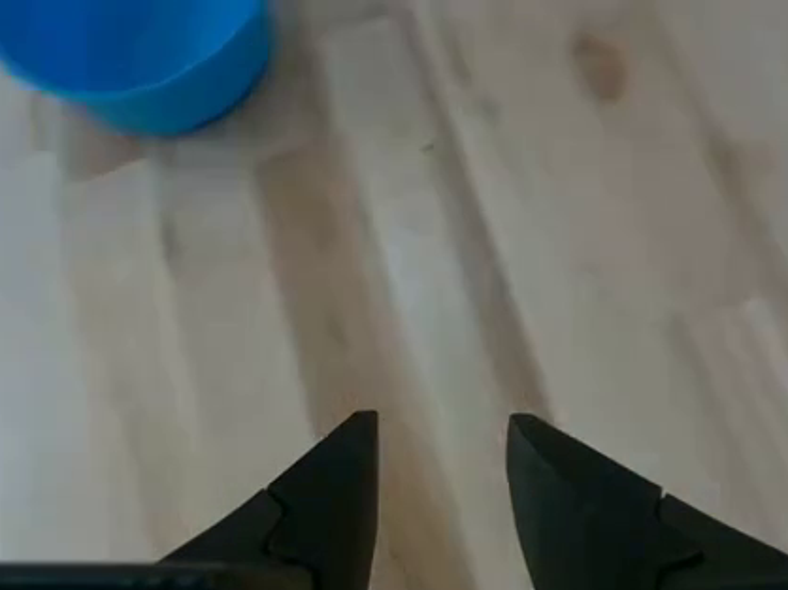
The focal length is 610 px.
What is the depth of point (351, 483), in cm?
7.7
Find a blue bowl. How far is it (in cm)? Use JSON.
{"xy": [151, 59], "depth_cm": 28.2}
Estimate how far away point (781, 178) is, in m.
0.23
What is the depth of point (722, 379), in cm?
22.2
